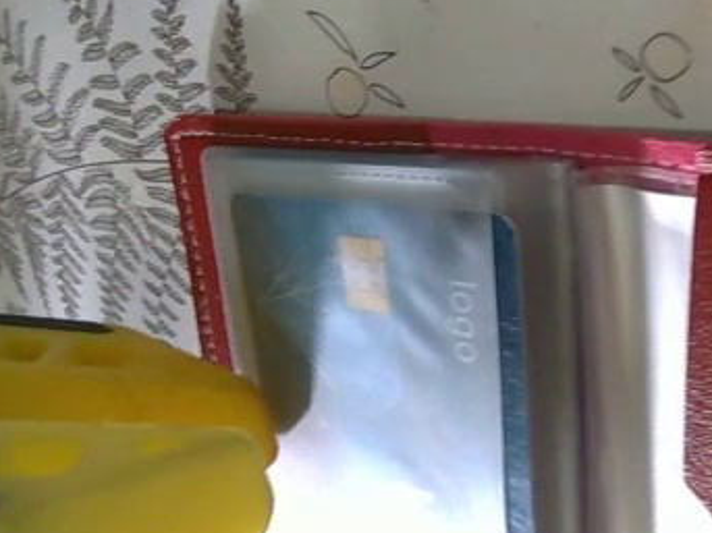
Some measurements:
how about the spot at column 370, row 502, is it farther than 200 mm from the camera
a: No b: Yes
a
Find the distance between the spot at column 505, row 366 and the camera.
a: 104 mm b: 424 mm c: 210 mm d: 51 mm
a
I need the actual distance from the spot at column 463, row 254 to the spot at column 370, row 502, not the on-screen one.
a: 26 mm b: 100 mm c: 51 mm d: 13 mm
c
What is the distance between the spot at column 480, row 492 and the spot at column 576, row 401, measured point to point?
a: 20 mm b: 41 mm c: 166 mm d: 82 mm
a
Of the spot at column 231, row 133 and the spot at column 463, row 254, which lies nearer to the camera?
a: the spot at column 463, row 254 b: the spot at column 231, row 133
a
